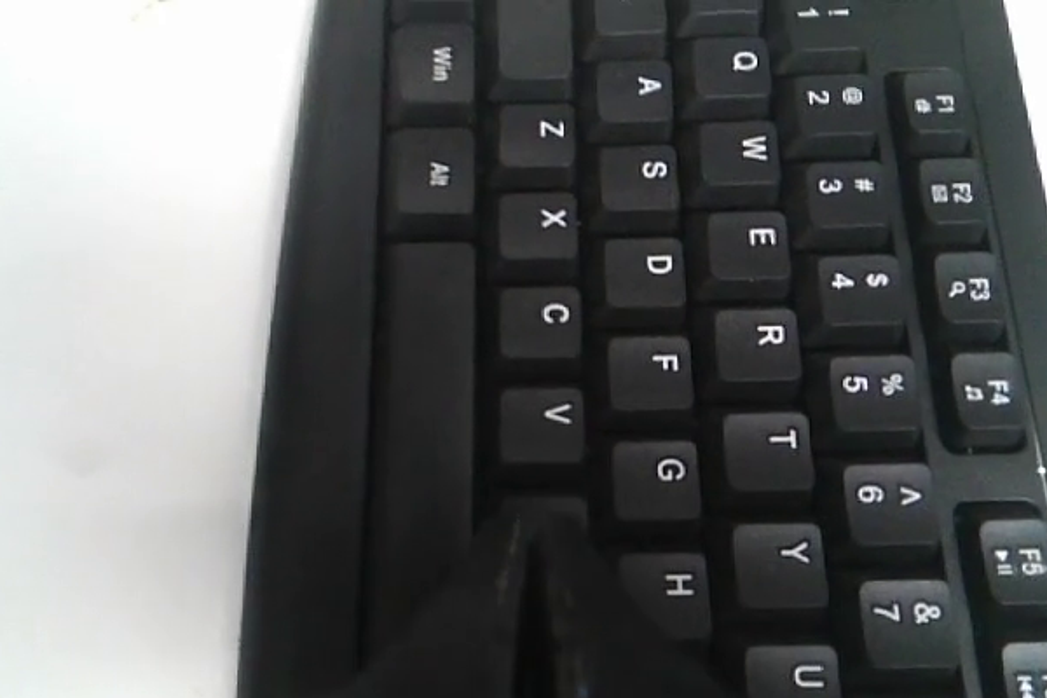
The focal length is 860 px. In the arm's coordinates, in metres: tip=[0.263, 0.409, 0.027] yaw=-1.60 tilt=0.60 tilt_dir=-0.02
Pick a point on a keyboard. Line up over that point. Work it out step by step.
Keyboard: at (690, 278)
Going straight down, the gripper lands at: (527, 622)
Offset right in the image ≈ 0.029 m
Offset up in the image ≈ 0.062 m
Image right, in the arm's axes = (cos(yaw), sin(yaw)) = (cos(-1.60), sin(-1.60)) = (-0.029, -1.000)
Image up, in the arm's axes = (-sin(yaw), cos(yaw)) = (1.000, -0.029)
Move = offset right × image right + offset up × image up = 0.029 × (-0.029, -1.000) + 0.062 × (1.000, -0.029) = (0.061, -0.031) m
Goal = tip + move = (0.263, 0.409) + (0.061, -0.031) = (0.324, 0.378) m
Length of the move = √(0.061² + (-0.031)²) = 0.068 m
Lined up to begin with (within 0.02 m)? 0.068 ≥ 0.02, so no
